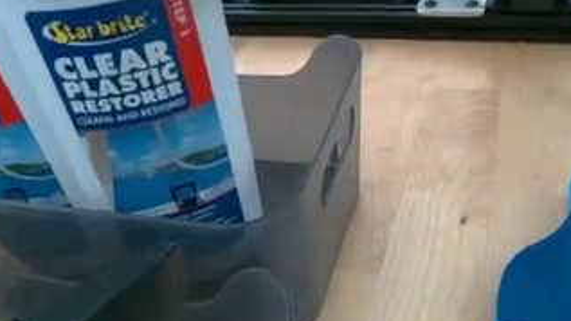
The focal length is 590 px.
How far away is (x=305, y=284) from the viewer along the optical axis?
0.776 feet

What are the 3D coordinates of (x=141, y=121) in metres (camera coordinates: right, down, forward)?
(-0.051, -0.014, 0.211)

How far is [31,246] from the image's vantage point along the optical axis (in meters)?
0.24

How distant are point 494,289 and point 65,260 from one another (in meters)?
0.18

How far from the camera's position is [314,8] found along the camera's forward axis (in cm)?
48.1

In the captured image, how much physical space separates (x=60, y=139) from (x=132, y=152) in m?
0.03

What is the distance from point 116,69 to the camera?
197 millimetres

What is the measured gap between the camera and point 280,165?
0.34 meters

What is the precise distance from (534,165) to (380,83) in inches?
5.09

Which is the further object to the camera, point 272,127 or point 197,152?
point 272,127

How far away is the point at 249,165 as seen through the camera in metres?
0.24

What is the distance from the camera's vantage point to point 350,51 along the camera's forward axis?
0.29 meters

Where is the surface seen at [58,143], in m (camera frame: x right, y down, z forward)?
(-0.082, -0.006, 0.219)

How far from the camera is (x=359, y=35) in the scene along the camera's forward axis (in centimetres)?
46.1

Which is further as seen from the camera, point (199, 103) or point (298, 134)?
point (298, 134)

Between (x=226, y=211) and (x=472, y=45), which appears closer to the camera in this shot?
(x=226, y=211)

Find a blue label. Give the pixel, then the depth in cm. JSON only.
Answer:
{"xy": [141, 98], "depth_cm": 20.6}

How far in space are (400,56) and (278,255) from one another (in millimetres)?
263
